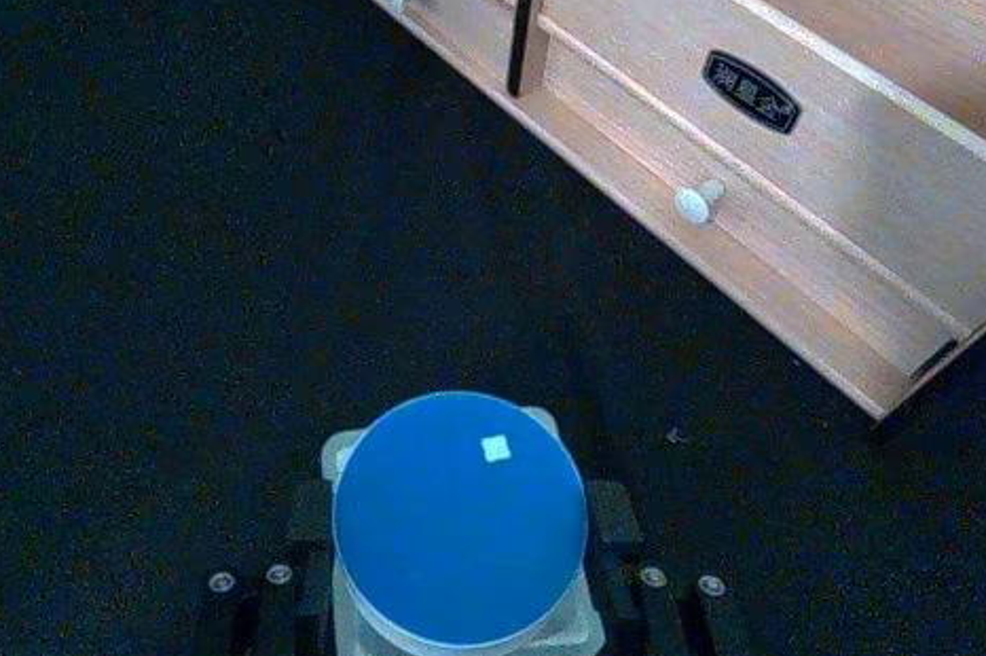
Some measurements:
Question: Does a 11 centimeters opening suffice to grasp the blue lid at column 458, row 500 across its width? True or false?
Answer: True.

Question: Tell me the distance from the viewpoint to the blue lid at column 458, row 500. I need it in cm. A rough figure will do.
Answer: It's about 15 centimeters away.

